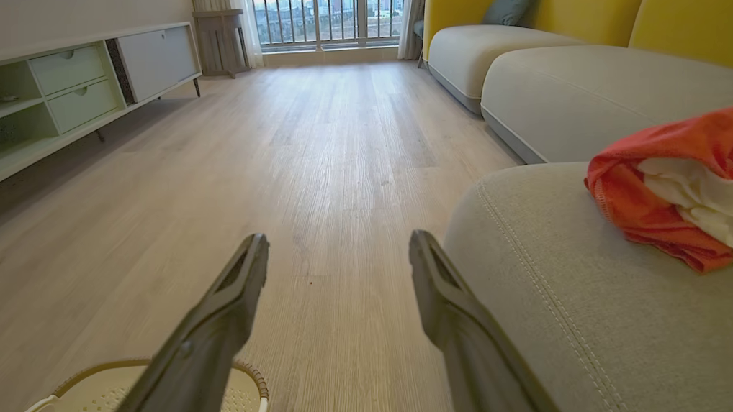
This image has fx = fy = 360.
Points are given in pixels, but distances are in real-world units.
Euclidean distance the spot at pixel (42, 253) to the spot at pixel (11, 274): 9.5 centimetres.
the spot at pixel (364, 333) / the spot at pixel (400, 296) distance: 12.6 centimetres.
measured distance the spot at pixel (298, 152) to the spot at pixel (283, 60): 252.2 centimetres.
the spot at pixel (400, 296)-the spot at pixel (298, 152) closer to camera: The spot at pixel (400, 296).
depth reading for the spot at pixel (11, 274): 89.3 centimetres.
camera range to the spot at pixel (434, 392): 62.0 centimetres.
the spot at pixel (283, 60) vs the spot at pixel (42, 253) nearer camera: The spot at pixel (42, 253).
